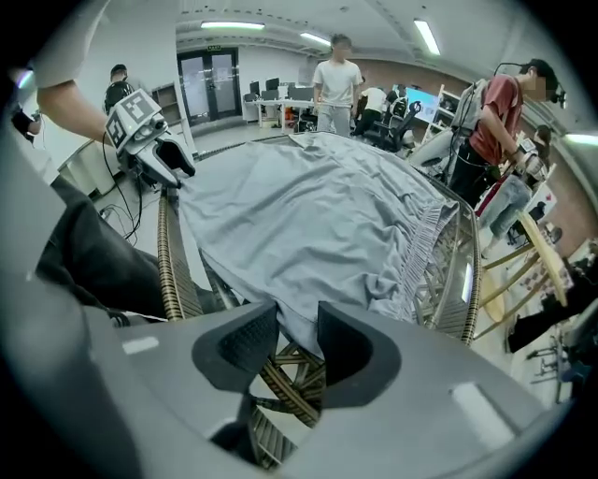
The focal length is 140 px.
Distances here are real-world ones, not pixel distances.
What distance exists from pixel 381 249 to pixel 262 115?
15.905 ft

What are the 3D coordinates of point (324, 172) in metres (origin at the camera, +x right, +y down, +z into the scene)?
(0.049, -0.129, 0.276)

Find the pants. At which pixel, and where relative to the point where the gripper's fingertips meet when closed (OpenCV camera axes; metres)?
(308, 216), offset (0.018, -0.078, 0.086)

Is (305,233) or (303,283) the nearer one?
(303,283)

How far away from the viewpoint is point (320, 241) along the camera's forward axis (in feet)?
0.545

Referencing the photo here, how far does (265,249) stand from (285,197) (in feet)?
0.307

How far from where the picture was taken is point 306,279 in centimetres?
13.6

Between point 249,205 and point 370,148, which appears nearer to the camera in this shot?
point 249,205

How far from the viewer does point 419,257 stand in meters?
0.150

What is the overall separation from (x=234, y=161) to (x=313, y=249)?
0.303m

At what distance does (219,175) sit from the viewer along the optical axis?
267 mm

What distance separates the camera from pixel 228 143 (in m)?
2.576

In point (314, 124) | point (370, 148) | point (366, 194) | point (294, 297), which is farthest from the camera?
point (314, 124)

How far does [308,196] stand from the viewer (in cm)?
21.9

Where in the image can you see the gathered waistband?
[434,235]

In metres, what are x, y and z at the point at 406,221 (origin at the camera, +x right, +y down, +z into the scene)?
(0.170, -0.021, 0.194)

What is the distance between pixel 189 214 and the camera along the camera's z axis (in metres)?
0.187

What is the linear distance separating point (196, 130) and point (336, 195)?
17.388 ft

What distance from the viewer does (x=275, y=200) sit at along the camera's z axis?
0.212 metres
